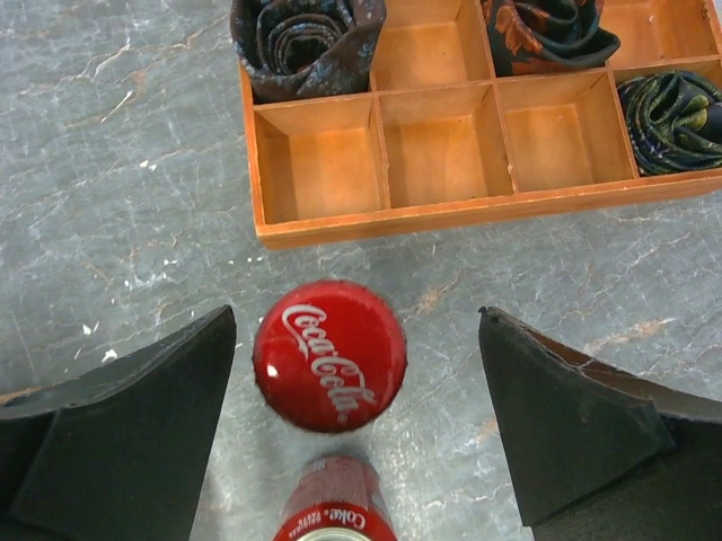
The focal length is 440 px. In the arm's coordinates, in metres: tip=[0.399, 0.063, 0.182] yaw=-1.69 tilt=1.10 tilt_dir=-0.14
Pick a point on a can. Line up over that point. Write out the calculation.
Can: pixel (336, 516)
Spot straight below the gripper: (350, 345)
Gap right in the picture ~ -0.007 m
Gap up in the picture ~ -0.081 m
Picture right, in the arm's axes = (cos(yaw), sin(yaw)) = (cos(-1.69), sin(-1.69)) = (-0.119, -0.993)
Picture up, in the arm's axes = (-sin(yaw), cos(yaw)) = (0.993, -0.119)
Move = gap right * picture right + gap up * picture up = -0.007 * (-0.119, -0.993) + (-0.081) * (0.993, -0.119) = (-0.080, 0.017) m
Goal = tip + move = (0.399, 0.063) + (-0.080, 0.017) = (0.319, 0.080) m
Distance to move = sqrt((-0.080)**2 + 0.017**2) = 0.082 m
Lined up before moving (within 0.02 m)? 0.082 >= 0.02, so no
